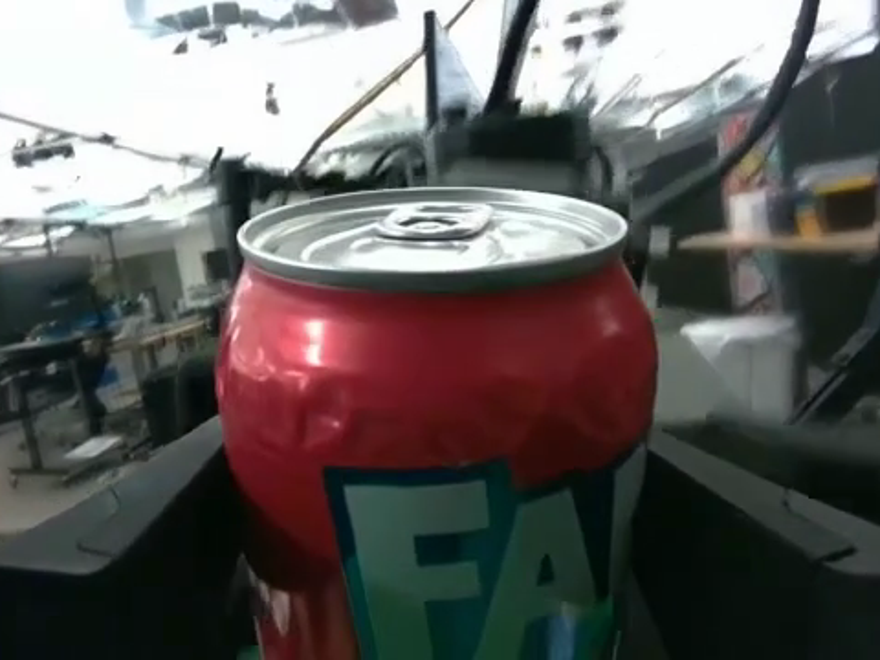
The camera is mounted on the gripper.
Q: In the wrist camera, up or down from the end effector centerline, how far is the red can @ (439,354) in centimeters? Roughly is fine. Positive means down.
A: -3
